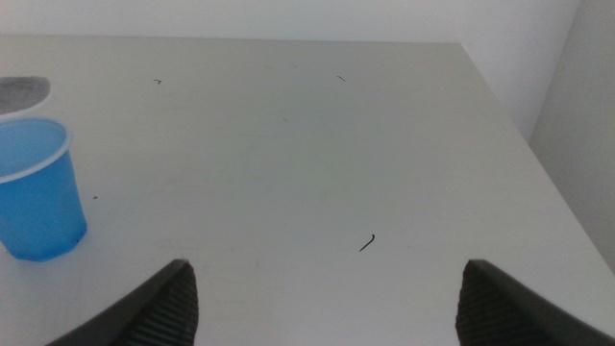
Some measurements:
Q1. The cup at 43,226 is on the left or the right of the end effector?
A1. Left, no doubt.

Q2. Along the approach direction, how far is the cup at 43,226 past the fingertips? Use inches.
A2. 5.6 in more.

